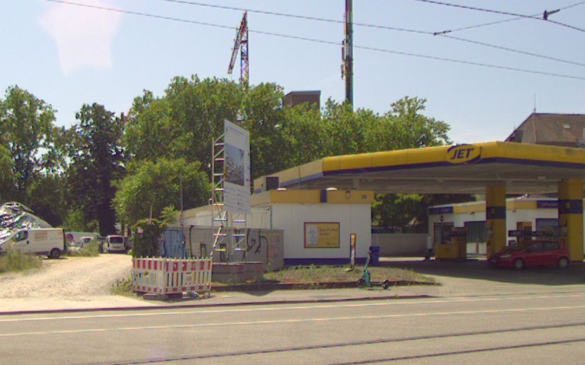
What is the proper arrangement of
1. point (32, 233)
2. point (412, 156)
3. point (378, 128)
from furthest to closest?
point (378, 128)
point (32, 233)
point (412, 156)

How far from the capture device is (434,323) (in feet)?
45.8

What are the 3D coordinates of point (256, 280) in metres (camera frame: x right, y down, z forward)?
(-1.19, 3.05, 23.76)

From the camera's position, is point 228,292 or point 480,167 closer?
point 228,292

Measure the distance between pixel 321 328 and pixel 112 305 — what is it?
6.54m

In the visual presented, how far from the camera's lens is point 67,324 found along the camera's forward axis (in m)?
12.3

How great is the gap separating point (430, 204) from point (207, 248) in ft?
162

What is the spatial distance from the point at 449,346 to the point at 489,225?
4142 centimetres

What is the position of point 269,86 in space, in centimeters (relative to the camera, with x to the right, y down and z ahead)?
(-273, -990, 8003)

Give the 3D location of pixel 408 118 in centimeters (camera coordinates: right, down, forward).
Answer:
(1190, -654, 8344)

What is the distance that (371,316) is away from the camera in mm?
14724

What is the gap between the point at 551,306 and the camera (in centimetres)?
1750

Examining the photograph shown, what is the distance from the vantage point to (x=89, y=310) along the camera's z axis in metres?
15.5

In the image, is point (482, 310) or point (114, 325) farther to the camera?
point (482, 310)

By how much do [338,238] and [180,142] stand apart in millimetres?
39114

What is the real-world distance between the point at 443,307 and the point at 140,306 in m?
6.77

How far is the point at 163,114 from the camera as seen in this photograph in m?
76.2

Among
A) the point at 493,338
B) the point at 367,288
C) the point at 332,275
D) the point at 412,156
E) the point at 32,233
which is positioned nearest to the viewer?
the point at 493,338

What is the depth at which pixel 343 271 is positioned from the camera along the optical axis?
89.5ft

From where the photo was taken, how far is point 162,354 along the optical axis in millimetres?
9624

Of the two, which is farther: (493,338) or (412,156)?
(412,156)

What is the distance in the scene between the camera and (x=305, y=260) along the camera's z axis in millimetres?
32100

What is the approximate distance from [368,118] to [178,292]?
65.1 m
